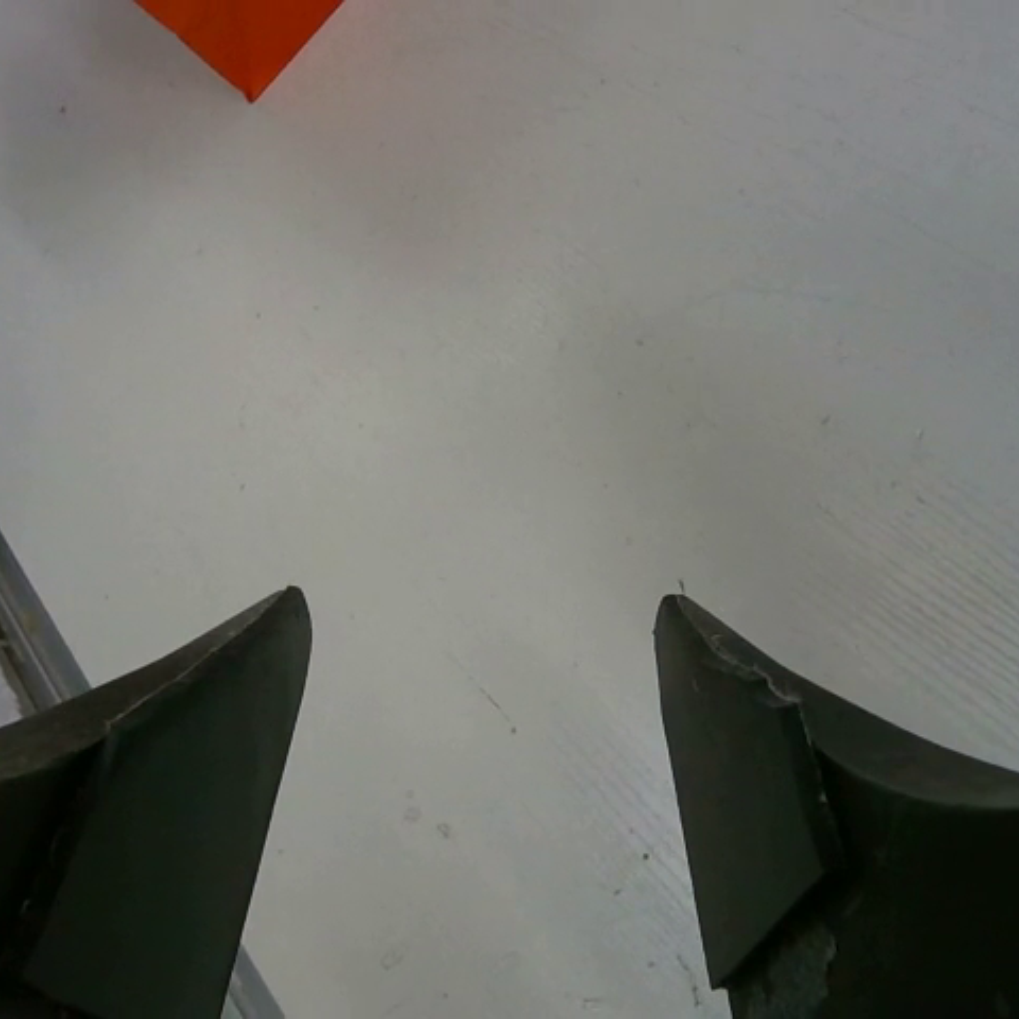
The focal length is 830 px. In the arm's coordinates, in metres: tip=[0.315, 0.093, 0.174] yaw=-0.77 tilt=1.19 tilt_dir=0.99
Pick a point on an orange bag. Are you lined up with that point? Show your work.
Orange bag: pixel (238, 32)
Where the gripper would land if it went straight down: (693, 679)
Gap right in the picture: about -0.213 m
Gap up in the picture: about 0.331 m
Picture right, in the arm's axes = (cos(yaw), sin(yaw)) = (cos(-0.77), sin(-0.77)) = (0.718, -0.696)
Picture up, in the arm's axes = (-sin(yaw), cos(yaw)) = (0.696, 0.718)
Move = gap right * picture right + gap up * picture up = -0.213 * (0.718, -0.696) + 0.331 * (0.696, 0.718) = (0.077, 0.386) m
Goal = tip + move = (0.315, 0.093) + (0.077, 0.386) = (0.392, 0.479) m
Length of the move = sqrt(0.077^2 + 0.386^2) = 0.394 m
Lined up (within 0.02 m)? 0.394 >= 0.02, so no
